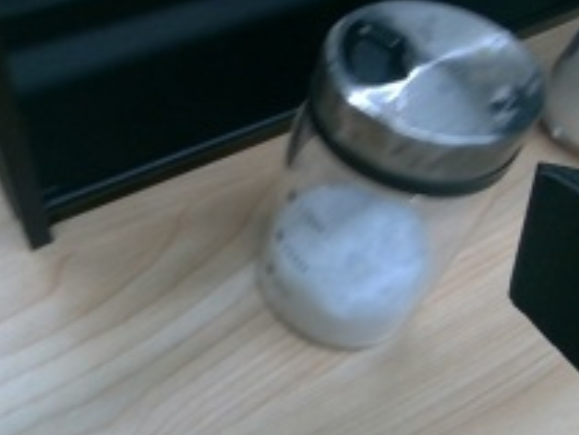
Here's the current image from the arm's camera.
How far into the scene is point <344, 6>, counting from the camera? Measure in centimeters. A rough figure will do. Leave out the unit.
33
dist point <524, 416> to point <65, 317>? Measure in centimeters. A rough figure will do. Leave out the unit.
15
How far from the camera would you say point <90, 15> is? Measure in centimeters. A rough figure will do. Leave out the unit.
30
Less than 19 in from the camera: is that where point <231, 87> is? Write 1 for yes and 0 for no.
1
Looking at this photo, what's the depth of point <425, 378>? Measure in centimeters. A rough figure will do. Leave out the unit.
21
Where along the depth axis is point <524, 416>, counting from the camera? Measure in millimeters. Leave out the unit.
210
